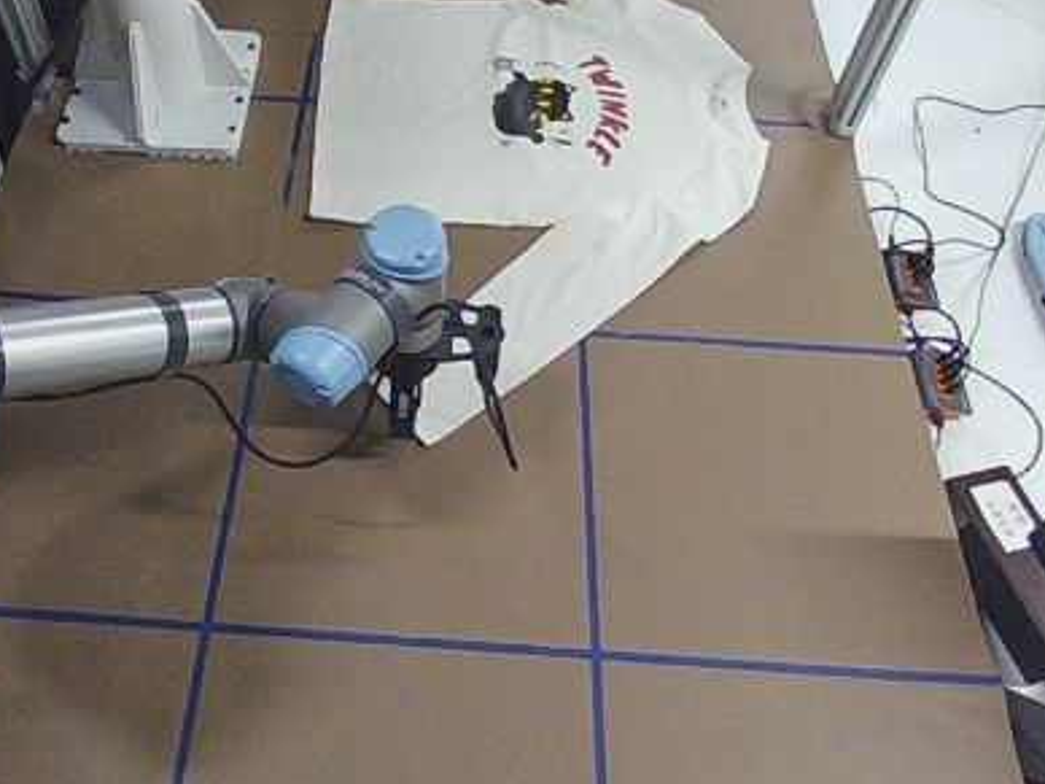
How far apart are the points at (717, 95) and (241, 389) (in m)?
0.839
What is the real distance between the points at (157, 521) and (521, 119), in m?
0.773
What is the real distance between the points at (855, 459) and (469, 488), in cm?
44.3
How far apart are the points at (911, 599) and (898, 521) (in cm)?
8.9
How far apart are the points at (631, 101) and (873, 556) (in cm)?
73.8
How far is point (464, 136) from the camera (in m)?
1.431
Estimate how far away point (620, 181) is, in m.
1.374
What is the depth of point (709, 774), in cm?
94.0
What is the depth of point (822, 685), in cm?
98.6
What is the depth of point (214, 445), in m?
1.146
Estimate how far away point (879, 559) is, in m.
1.065
